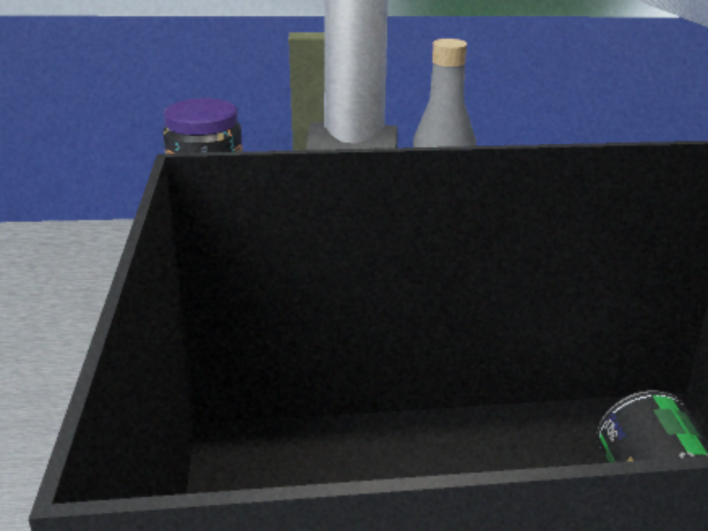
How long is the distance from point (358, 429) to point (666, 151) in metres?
0.30

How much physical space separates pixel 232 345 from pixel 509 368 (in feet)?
0.69

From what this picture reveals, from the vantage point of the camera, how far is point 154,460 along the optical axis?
45.7 centimetres

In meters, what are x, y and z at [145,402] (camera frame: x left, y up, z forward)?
(0.107, -0.070, 0.434)

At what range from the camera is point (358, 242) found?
563 mm

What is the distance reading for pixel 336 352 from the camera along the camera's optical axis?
60.8cm

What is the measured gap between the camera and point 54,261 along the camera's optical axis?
0.85 meters

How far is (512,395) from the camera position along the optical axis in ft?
2.11

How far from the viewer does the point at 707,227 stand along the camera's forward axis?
1.899ft

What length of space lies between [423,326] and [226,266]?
15.0 centimetres

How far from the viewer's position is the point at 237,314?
0.58 meters

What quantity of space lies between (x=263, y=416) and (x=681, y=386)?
33.3 cm

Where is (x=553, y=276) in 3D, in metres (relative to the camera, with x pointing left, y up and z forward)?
(-0.145, -0.008, 0.590)

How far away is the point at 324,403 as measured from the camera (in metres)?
0.63

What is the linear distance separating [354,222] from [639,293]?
0.22 m

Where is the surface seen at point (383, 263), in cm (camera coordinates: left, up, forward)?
(-2.0, 0.2, 57.3)

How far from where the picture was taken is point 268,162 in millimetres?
529
